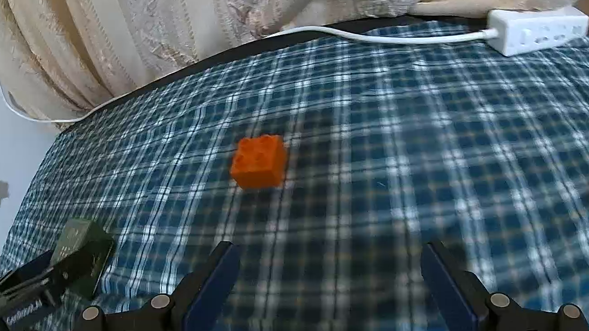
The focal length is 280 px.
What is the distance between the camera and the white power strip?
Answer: 21.1 centimeters
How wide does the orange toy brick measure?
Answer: 4.0 centimeters
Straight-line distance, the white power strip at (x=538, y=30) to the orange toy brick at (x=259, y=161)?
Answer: 31.3 centimeters
